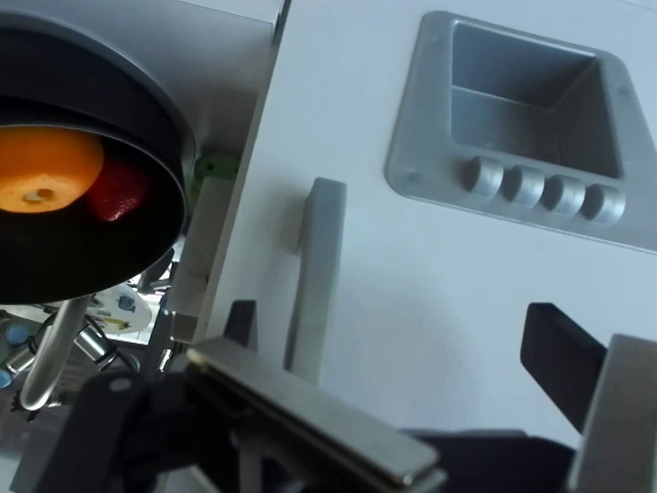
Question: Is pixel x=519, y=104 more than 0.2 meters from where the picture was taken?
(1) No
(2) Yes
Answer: (2) Yes

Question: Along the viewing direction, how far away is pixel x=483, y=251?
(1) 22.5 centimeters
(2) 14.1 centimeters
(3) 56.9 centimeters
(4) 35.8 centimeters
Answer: (1) 22.5 centimeters

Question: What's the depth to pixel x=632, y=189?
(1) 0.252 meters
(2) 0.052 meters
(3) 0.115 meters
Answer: (1) 0.252 meters

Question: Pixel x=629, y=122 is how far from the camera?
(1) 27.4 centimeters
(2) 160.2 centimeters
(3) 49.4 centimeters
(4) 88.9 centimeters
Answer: (1) 27.4 centimeters

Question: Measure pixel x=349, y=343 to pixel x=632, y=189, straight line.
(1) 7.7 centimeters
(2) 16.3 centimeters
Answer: (2) 16.3 centimeters

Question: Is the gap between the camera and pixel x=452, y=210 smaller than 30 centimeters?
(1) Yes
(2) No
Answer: (1) Yes

